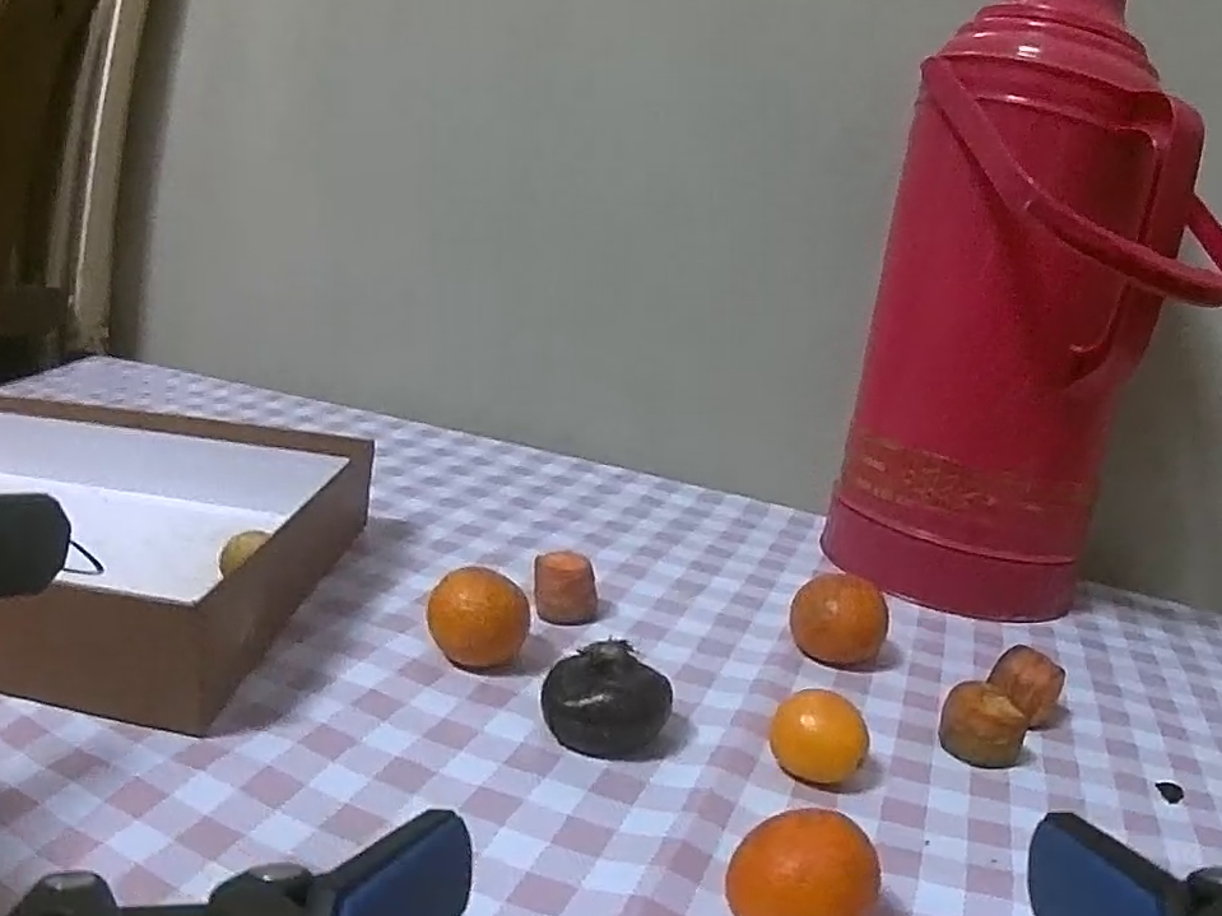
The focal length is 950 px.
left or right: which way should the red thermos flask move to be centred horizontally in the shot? left
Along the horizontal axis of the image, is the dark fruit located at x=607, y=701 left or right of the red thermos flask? left
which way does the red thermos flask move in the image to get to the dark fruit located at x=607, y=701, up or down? down
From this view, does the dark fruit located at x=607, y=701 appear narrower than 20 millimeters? no
